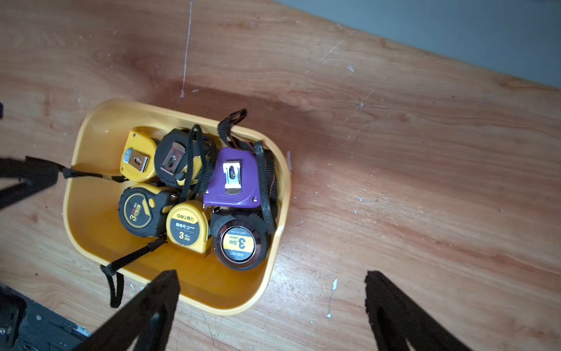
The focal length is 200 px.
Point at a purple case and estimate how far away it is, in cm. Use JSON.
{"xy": [232, 192], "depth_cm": 20.7}
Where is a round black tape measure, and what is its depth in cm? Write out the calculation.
Position in the image: (147, 202)
Edges: (137, 235), (154, 186)
Span in the image = √((154 - 137)² + (235 - 186)²) = 52 px
Actual span ≈ 5.9 cm
Depth = focal length · actual span / span in the image = 200 · 5.9 / 52 = 22.7 cm
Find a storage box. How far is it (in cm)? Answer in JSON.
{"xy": [96, 232], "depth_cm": 22.8}
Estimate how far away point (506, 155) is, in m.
0.199
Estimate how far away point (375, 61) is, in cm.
22.6
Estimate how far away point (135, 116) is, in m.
0.241
